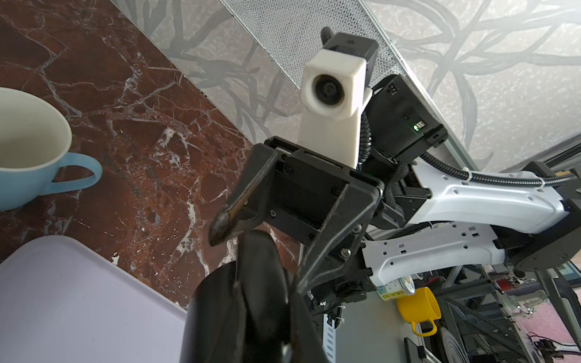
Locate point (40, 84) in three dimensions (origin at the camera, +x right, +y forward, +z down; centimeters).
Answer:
(-35.9, 31.5, -13.0)

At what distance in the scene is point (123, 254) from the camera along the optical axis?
1.013 feet

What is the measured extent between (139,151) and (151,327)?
0.805ft

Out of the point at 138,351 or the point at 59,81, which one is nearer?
the point at 138,351

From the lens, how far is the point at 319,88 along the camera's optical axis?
151mm

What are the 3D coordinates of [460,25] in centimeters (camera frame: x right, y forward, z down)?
(34.4, 51.5, -30.1)

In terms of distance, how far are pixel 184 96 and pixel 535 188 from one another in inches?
24.08

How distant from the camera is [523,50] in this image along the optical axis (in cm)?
53.0

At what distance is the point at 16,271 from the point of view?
8.93 inches

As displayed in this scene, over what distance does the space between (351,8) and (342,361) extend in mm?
669

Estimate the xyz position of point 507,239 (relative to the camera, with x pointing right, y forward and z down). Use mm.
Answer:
(309, 384, 76)

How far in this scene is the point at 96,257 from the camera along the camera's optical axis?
27.4 centimetres

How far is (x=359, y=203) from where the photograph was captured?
6.52 inches

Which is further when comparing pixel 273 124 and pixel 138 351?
pixel 273 124

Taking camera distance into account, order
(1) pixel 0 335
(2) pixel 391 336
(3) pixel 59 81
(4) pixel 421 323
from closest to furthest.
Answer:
(1) pixel 0 335 → (3) pixel 59 81 → (2) pixel 391 336 → (4) pixel 421 323

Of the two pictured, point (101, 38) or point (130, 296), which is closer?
point (130, 296)

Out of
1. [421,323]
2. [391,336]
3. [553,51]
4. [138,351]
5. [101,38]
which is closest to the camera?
[138,351]

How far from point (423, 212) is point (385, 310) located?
0.57m

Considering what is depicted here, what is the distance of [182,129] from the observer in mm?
482

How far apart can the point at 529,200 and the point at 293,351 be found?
381 mm

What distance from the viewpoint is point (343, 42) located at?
14.9 cm

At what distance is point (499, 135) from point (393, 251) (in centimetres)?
43.7

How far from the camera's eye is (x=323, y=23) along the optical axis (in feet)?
1.72
